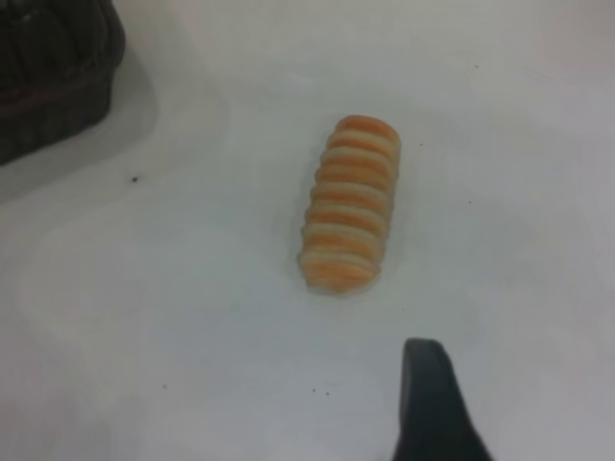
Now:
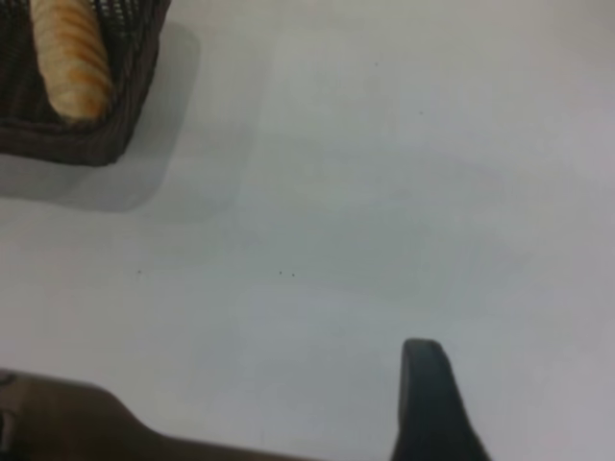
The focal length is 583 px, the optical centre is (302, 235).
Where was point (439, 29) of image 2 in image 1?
[491, 103]
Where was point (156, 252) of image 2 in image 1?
[182, 363]
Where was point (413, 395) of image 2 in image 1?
on the gripper
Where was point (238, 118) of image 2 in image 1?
[272, 208]
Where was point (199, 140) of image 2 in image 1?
[230, 234]
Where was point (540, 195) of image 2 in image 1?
[602, 304]
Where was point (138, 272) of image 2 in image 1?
[164, 386]
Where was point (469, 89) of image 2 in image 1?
[523, 176]
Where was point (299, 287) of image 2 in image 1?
[333, 409]
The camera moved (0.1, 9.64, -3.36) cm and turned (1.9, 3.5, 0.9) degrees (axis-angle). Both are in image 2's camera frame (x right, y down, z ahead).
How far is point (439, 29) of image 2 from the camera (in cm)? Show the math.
Same point in image 1: (491, 103)
Lens distortion: small
Without the rotation = (491, 103) rotated by (-1.9, -3.5, -0.9) degrees = (449, 123)
Shift in y = 123 - 29 = 94 px
Pixels from centre = 123 - 235 = -112 px
Depth = (focal length · move down - pixels from centre · move ahead) / shift = (583 · 9.64 - (-112) · (-3.36)) / 94 = (5620.12 - 376.32) / 94 = 5243.8 / 94 = 55.8 cm
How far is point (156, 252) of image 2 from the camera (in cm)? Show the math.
Same point in image 1: (182, 363)
Lens distortion: small
Without the rotation = (182, 363) rotated by (-1.9, -3.5, -0.9) degrees = (145, 388)
Shift in y = 388 - 252 = 136 px
Pixels from centre = 388 - 235 = 153 px
Depth = (focal length · move down - pixels from centre · move ahead) / shift = (583 · 9.64 - 153 · (-3.36)) / 136 = (5620.12 - (-514.08)) / 136 = 6134.2 / 136 = 45.1 cm
